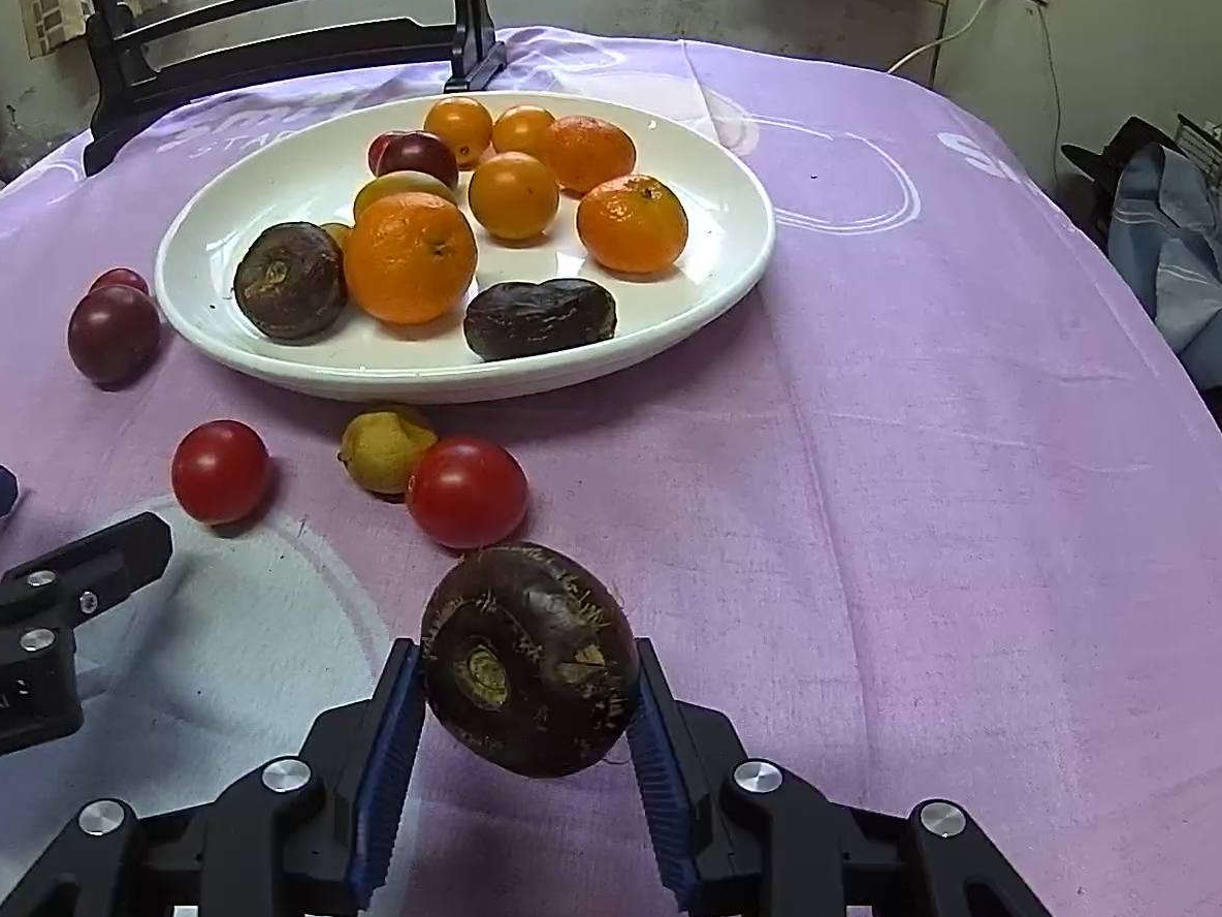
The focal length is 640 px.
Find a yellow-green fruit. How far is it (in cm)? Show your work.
Pixel: (383, 446)
Opposite edges: (360, 486), (404, 414)
Apparent span = √((404 - 360)² + (486 - 414)²) = 84 px
Actual span ≈ 2.3 cm
Depth = focal length × actual span / apparent span = 640 × 2.3 / 84 = 17.5 cm
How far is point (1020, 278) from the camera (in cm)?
23.9
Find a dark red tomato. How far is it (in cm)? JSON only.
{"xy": [111, 336], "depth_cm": 20.5}
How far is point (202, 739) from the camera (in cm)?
13.7
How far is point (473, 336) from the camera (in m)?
0.184
